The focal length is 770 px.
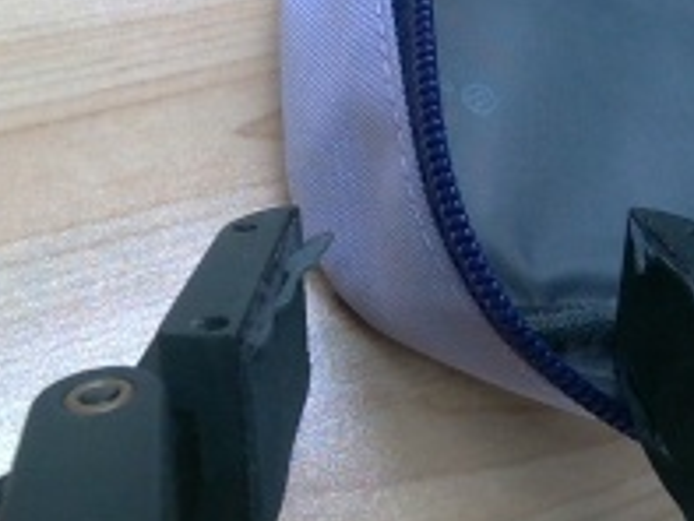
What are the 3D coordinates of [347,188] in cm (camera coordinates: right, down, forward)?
(0.0, -0.9, 10.2)

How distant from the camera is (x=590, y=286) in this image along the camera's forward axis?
12.1 centimetres

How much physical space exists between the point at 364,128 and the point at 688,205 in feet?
0.229

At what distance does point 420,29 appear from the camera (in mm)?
85

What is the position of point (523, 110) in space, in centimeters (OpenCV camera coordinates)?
(3.2, -2.7, 13.8)

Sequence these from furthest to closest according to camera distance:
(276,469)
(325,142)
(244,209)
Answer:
(244,209)
(325,142)
(276,469)

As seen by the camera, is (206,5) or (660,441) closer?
(660,441)

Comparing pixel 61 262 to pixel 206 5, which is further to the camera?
pixel 206 5

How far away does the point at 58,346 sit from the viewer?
11.5 cm

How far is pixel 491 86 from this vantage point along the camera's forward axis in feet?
0.454

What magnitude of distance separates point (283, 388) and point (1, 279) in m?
0.053

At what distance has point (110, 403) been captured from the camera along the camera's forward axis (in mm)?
74

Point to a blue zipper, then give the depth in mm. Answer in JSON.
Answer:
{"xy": [494, 300], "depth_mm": 89}

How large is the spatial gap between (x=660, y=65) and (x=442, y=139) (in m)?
0.090

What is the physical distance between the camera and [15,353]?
113mm

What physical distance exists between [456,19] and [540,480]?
85 mm

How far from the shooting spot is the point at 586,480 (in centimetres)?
12.1

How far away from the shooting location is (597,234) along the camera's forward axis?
0.417ft
